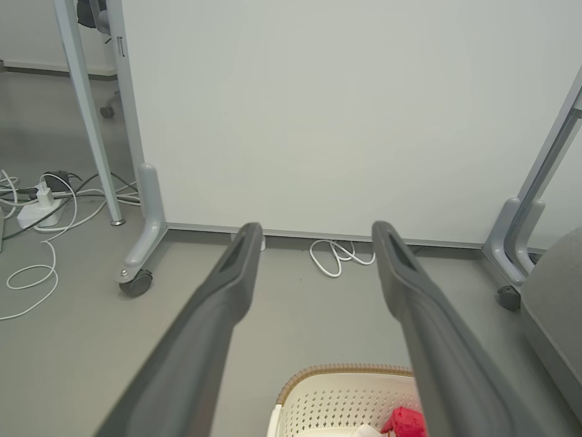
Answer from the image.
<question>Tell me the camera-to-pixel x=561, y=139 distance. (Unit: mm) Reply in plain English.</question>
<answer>Approximately 634 mm.</answer>
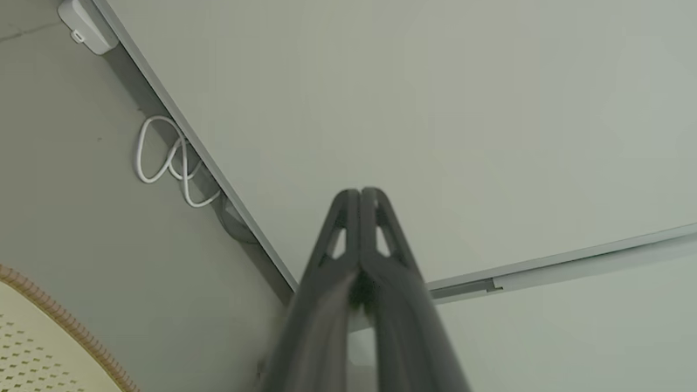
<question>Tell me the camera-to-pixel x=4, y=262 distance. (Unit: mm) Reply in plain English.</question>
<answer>Approximately 513 mm.</answer>
